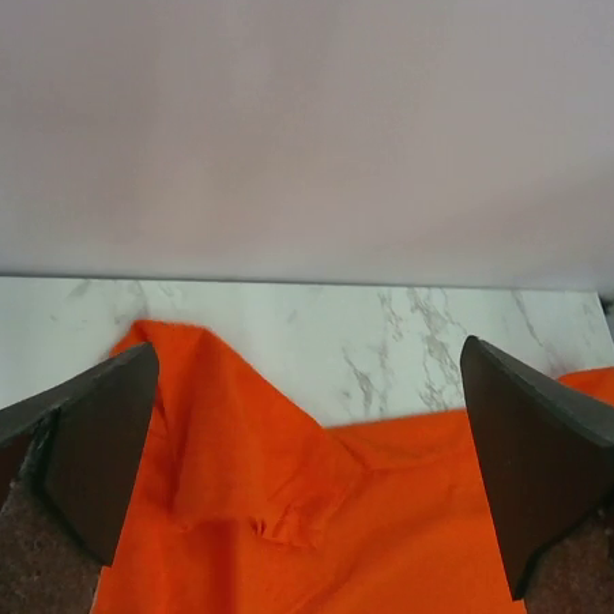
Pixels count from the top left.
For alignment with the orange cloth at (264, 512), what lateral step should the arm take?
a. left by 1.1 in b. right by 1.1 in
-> a. left by 1.1 in
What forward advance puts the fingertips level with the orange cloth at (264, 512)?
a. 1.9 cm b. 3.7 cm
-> a. 1.9 cm
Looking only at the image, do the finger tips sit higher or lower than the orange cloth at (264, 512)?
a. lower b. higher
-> b. higher
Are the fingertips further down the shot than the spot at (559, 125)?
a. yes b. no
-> a. yes
